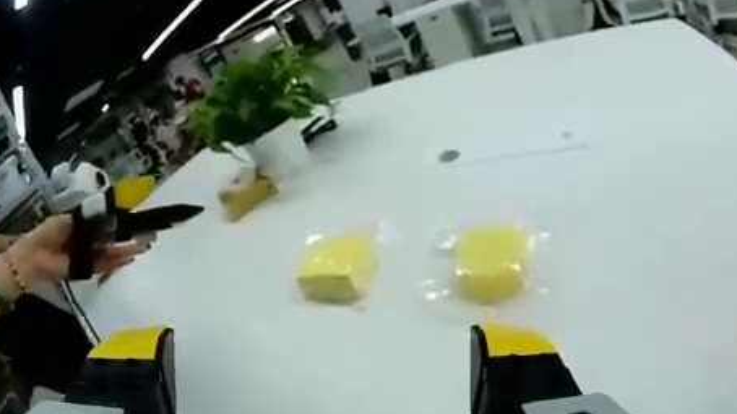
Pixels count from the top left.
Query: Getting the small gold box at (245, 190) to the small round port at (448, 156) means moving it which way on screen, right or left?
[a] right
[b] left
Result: [a] right
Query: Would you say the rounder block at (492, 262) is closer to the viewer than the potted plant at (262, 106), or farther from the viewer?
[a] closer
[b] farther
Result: [a] closer
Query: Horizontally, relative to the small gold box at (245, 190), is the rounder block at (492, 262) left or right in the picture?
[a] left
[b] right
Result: [b] right
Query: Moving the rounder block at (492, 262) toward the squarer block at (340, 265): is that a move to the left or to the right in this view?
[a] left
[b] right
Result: [a] left
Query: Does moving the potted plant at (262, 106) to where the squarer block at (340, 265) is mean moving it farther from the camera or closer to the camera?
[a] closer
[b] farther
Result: [a] closer
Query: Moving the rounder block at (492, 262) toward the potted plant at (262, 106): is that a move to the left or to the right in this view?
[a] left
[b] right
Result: [a] left
